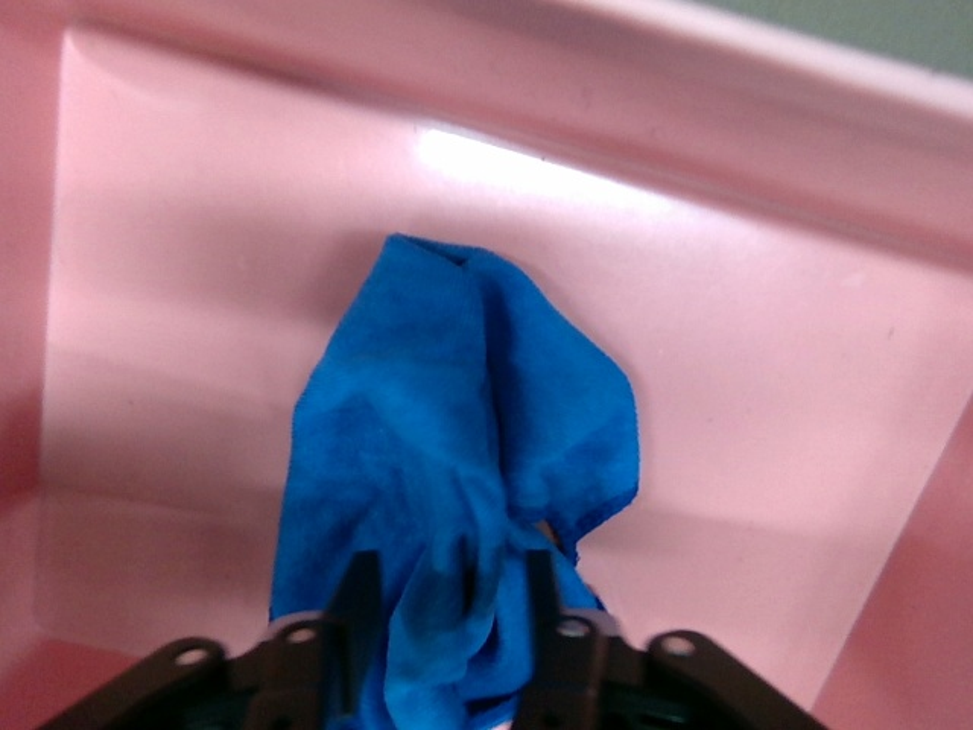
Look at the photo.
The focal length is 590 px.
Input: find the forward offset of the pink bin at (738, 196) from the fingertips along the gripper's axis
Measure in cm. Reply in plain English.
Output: Around 1.5 centimetres to go.
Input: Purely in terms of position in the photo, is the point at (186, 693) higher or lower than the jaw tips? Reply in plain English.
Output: In the photo, the point at (186, 693) appears lower than the jaw tips.
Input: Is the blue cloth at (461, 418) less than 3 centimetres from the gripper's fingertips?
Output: No
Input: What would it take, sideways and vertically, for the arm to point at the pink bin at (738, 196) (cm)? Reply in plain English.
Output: Move 8.2 centimetres right and 10.7 centimetres up.
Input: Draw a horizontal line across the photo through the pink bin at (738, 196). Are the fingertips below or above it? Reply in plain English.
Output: In the photo, the fingertips are below the pink bin at (738, 196).
